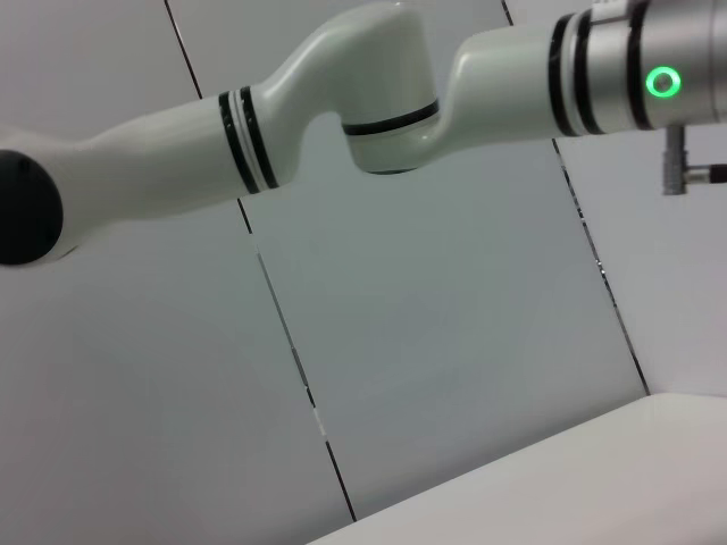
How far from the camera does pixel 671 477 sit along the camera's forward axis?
62.4 cm

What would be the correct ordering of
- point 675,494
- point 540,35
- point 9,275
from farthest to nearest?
point 9,275
point 675,494
point 540,35

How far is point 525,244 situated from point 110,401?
51.6 centimetres

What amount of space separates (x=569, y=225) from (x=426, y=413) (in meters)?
0.295

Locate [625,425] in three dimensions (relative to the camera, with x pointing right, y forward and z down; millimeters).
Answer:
(300, 816, 177)

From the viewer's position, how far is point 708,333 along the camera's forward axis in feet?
2.481

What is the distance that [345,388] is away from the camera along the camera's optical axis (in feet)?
2.646

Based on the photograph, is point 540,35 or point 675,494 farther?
point 675,494

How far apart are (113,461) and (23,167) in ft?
1.570

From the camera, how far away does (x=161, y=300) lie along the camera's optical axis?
30.29 inches

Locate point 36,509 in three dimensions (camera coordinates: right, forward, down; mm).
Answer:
(-355, 737, 249)

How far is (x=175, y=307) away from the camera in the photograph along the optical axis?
0.772 metres

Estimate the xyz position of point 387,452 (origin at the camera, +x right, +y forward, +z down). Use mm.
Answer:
(20, 813, 210)

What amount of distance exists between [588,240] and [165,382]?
537 millimetres

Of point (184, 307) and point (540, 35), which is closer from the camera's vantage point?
point (540, 35)

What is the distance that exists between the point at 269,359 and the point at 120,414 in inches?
6.68

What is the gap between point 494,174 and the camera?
33.38 inches

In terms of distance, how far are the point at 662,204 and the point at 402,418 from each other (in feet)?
1.240

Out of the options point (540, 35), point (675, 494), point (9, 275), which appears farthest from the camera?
point (9, 275)

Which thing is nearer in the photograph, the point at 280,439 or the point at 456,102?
the point at 456,102

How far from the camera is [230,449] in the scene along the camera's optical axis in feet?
2.556

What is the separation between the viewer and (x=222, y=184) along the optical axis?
0.389 m

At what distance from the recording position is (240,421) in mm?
782
